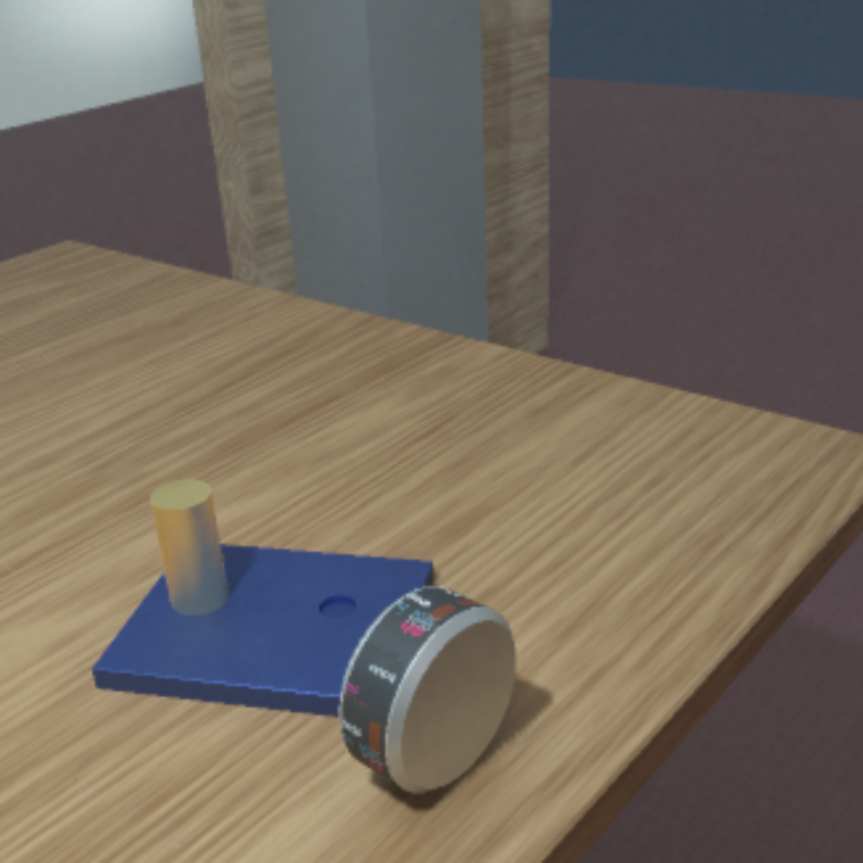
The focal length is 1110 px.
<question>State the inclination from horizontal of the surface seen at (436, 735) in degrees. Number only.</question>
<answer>90</answer>
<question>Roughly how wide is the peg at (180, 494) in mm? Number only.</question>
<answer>31</answer>
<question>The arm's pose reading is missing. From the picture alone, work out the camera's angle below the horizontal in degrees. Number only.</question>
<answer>27</answer>
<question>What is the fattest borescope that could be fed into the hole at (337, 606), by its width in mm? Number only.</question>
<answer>20</answer>
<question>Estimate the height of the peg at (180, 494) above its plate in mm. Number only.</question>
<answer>66</answer>
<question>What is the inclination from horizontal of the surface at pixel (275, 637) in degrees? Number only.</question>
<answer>0</answer>
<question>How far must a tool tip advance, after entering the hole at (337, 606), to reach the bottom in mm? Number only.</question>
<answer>5</answer>
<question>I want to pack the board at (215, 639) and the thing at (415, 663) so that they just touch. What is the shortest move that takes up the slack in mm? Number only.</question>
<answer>20</answer>
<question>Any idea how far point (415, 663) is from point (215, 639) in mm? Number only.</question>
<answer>164</answer>
